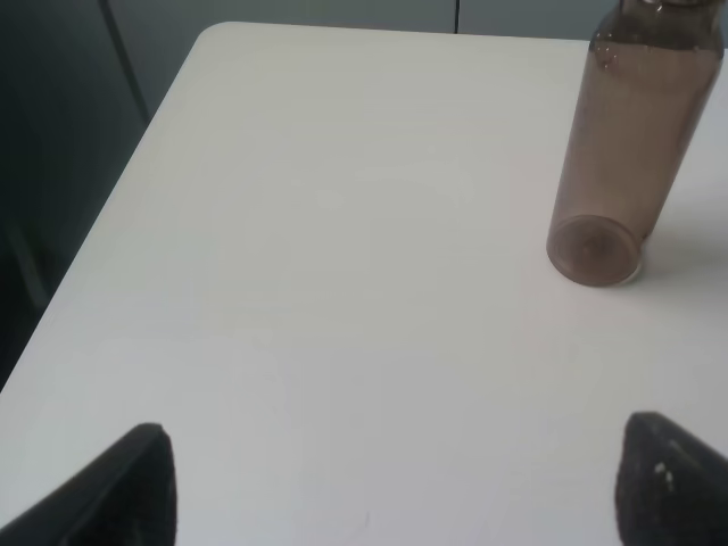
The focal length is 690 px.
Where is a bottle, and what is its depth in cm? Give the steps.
Location: (655, 51)
Edges: (573, 124), (685, 150)
Size in the image = √((685 − 573)² + (150 − 124)²) = 115 px
Physical size ≈ 5.8 cm
Depth = focal length × physical size ÷ size in the image = 690 × 5.8 ÷ 115 = 34.8 cm
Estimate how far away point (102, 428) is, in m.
0.396
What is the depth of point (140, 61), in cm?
81.5
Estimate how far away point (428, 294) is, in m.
0.453
